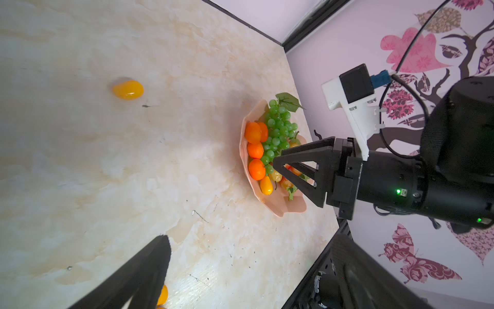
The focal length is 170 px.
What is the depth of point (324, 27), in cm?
68.7
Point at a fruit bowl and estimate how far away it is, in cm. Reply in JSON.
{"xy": [276, 202], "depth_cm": 38.2}
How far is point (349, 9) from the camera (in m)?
0.629
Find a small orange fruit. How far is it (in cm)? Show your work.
Position in the image: (256, 166)
Edges: (250, 161), (263, 177)
Apparent size = √((263 - 250)² + (177 - 161)²) = 21 px
Actual size ≈ 4.1 cm
Distance from the camera = focal length · actual size / apparent size = 170 · 4.1 / 21 = 33.2 cm
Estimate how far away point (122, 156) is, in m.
0.237
